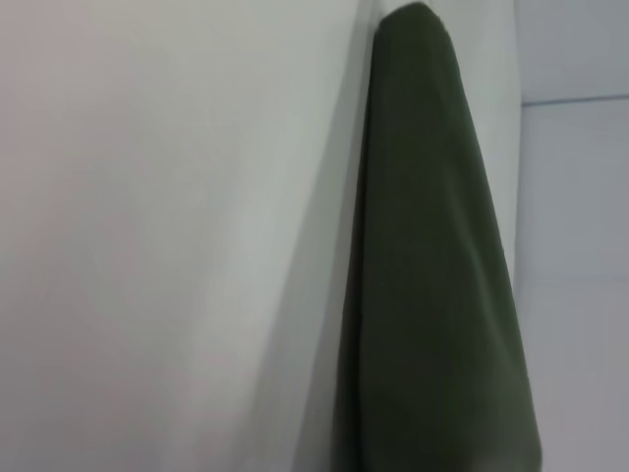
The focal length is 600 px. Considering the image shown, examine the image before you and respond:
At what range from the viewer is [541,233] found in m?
1.056

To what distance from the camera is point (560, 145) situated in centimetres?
113.8

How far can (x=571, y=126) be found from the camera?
1150 mm

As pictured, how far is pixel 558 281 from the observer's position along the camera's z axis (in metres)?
0.998

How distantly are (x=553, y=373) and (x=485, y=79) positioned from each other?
1.613 ft

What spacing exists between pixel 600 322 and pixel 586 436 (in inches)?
7.20

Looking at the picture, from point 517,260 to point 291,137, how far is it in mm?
930

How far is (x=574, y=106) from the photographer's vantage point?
116.8 centimetres

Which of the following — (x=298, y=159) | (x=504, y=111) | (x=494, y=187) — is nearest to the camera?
(x=298, y=159)

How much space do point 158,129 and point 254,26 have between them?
57 mm

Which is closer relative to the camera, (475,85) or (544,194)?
(475,85)

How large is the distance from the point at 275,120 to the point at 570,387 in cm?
85.9

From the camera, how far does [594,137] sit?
1.119m

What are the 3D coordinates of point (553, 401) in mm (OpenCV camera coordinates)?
(364, 240, 895)

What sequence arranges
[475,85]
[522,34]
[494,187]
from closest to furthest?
1. [475,85]
2. [494,187]
3. [522,34]

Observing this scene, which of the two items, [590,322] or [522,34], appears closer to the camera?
[590,322]

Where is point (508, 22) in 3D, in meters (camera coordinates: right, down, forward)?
(0.310, -0.337, 0.936)

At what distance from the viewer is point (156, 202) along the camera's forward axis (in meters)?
0.129

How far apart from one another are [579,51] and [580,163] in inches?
7.90

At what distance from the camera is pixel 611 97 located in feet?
3.755

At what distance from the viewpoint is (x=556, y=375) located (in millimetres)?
915

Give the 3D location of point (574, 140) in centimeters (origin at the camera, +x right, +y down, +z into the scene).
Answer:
(49.9, -18.7, 113.3)

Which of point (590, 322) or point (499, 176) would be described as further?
point (590, 322)
